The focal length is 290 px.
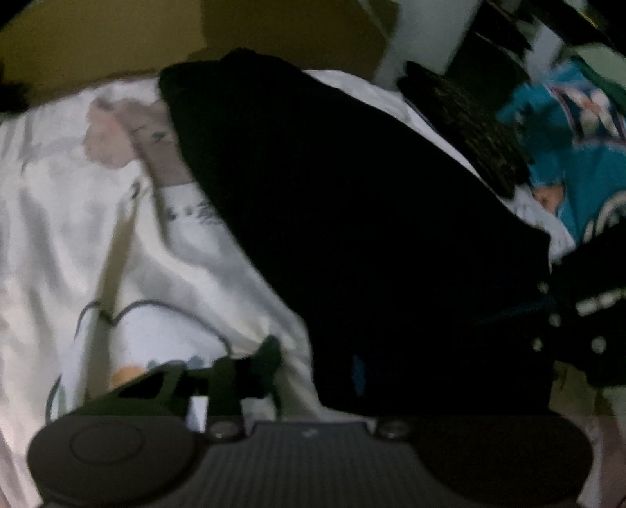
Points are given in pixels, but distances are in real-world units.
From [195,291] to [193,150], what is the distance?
0.430 feet

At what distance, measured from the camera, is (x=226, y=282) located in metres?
0.174

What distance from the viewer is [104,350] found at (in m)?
0.125

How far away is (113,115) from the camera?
23.0cm

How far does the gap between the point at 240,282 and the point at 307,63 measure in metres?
0.506

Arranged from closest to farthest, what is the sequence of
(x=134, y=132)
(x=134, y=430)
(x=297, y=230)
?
(x=134, y=430) → (x=297, y=230) → (x=134, y=132)

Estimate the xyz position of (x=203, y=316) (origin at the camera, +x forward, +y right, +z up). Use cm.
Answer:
(15.9, -6.2, -2.5)

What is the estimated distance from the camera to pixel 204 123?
0.221 metres

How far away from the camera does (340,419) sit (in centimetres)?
14.3

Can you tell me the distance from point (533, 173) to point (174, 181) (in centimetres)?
70.0

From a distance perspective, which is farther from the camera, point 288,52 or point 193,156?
point 288,52

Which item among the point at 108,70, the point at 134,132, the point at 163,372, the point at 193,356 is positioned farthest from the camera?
the point at 108,70

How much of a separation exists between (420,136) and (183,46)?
44.4cm

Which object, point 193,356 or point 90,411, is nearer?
point 90,411

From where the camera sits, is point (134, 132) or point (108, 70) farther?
point (108, 70)

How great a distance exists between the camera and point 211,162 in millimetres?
208

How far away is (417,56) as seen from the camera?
48.1 cm

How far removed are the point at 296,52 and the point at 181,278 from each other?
0.504 meters

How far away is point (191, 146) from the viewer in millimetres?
220

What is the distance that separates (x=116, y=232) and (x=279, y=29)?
48.1cm

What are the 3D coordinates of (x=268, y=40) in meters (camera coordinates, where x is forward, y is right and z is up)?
(0.403, -0.076, 0.429)

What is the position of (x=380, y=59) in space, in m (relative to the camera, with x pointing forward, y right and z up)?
(0.476, 0.149, 0.451)

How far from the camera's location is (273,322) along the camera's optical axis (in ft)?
0.551
